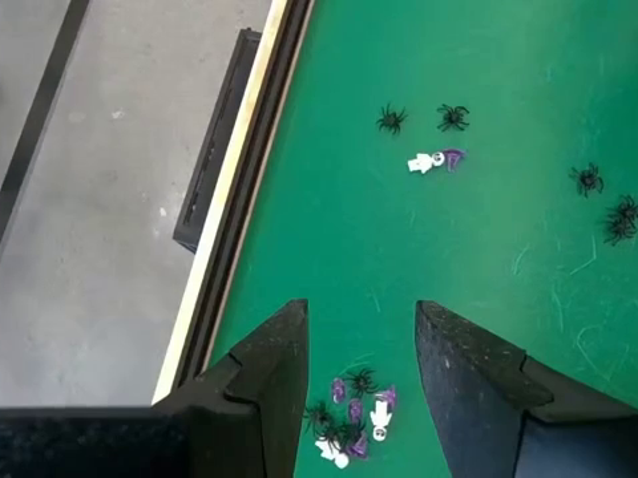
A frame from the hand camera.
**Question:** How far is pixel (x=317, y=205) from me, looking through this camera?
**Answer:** 17.7 in

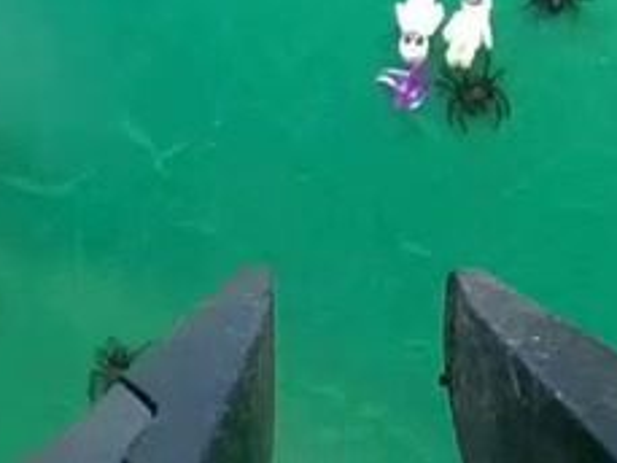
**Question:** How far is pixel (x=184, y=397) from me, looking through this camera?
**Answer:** 2.9 in

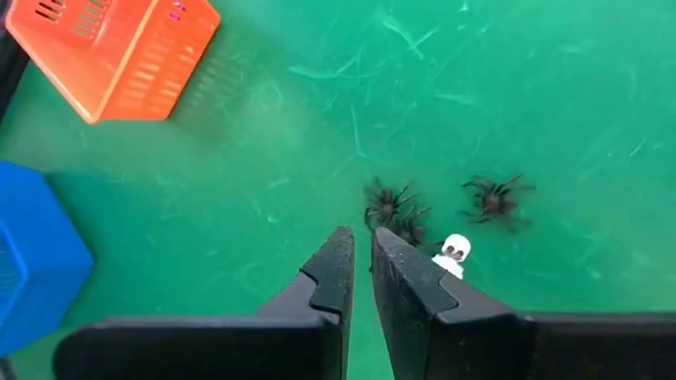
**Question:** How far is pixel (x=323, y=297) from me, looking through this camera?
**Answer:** 2.5 in

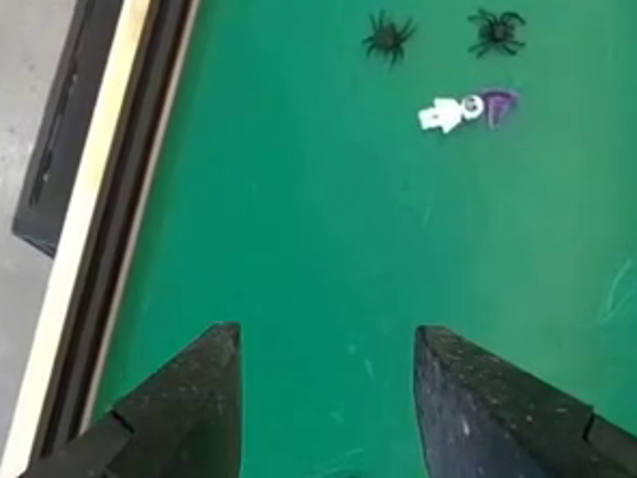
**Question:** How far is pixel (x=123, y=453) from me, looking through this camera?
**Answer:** 2.5 in

